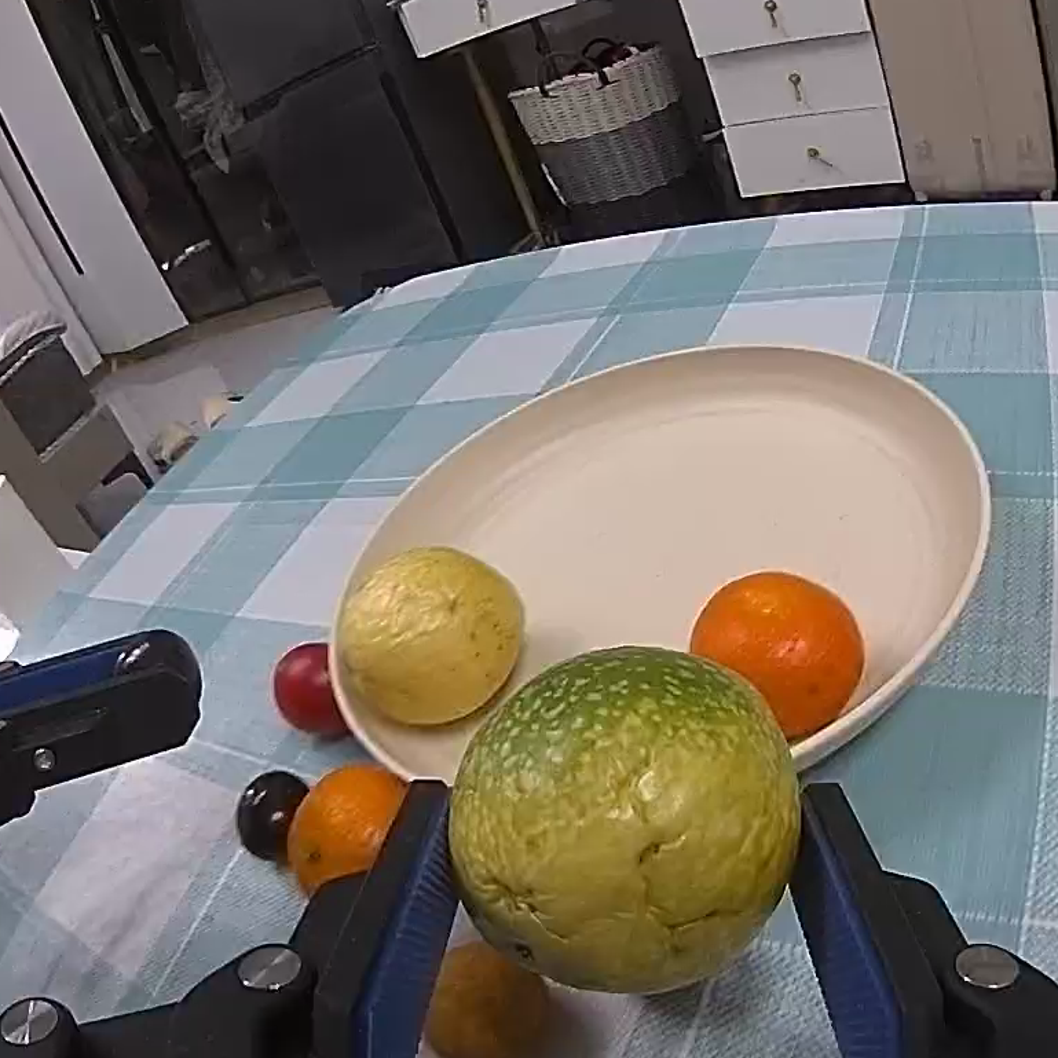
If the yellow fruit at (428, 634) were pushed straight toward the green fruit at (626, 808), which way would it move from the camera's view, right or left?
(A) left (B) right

B

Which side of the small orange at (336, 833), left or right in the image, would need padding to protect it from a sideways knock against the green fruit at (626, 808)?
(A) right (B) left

A

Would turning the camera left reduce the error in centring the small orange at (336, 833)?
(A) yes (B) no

A

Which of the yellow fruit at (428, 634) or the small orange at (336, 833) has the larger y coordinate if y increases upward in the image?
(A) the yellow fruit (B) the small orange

A

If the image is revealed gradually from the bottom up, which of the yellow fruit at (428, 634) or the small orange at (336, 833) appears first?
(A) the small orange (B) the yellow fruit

A

